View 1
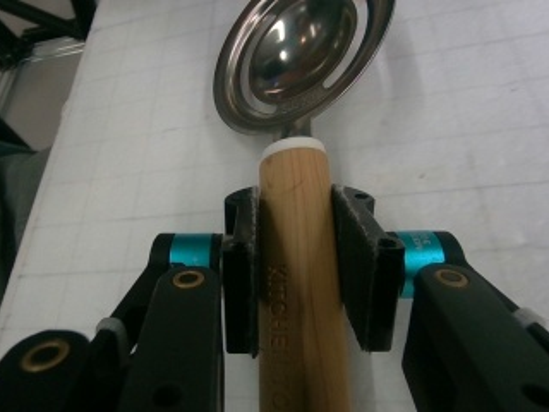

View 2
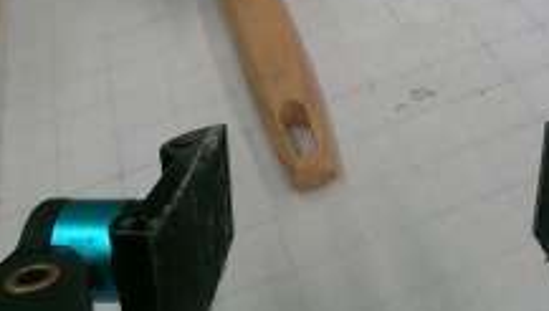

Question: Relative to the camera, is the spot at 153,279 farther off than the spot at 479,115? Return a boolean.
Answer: False

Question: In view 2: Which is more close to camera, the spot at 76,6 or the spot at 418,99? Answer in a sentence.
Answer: Comparing the spot at 76,6 and the spot at 418,99, the smaller distance from the camera belongs to the spot at 418,99.

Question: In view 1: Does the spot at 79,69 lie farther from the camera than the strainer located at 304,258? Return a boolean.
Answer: True

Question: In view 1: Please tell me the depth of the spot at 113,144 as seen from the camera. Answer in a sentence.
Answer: From the lens, the spot at 113,144 is about 6.3 inches away.

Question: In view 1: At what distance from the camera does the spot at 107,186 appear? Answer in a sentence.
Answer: Seen from the camera, the spot at 107,186 lies at a depth of 5.9 inches.

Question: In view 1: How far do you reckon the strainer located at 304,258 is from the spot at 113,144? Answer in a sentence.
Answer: In the real scene, the strainer located at 304,258 and the spot at 113,144 are separated by 4.5 inches, point to point.

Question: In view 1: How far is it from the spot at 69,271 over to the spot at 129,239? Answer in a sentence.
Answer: A straight line from the spot at 69,271 to the spot at 129,239 would be 1.0 inches long.

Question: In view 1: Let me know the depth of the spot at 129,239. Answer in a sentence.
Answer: The photo places the spot at 129,239 at a depth of 5.4 inches.

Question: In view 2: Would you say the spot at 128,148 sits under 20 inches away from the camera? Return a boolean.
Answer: True

